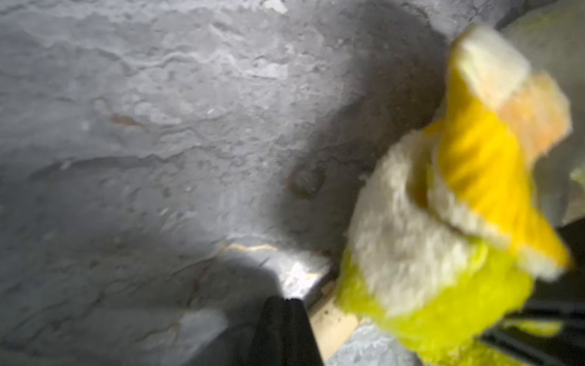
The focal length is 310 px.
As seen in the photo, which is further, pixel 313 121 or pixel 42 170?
pixel 313 121

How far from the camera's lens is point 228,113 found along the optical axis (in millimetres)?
91

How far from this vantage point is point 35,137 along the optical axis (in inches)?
2.82

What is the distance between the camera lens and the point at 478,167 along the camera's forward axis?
8.0 cm

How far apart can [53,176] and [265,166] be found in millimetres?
55

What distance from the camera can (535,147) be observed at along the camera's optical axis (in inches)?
3.33

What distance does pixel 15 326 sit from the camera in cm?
7.5

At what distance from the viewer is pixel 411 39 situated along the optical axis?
11.9 cm

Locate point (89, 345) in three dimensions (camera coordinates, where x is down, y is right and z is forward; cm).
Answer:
(3.8, -5.2, 8.3)

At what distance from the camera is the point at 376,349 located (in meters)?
0.126

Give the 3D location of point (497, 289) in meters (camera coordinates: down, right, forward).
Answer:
(0.027, 0.058, 0.091)

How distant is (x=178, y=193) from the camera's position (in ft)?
0.287

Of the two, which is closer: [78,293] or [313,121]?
[78,293]

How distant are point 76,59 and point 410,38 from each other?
0.376 ft

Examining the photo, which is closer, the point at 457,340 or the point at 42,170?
the point at 42,170

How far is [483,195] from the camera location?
3.17 inches

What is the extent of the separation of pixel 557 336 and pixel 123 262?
135 millimetres

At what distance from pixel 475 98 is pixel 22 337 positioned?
125 mm

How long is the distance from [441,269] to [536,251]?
2.9 centimetres

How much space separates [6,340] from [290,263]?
0.074 m

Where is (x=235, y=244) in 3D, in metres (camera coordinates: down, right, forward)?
(0.017, -0.018, 0.097)
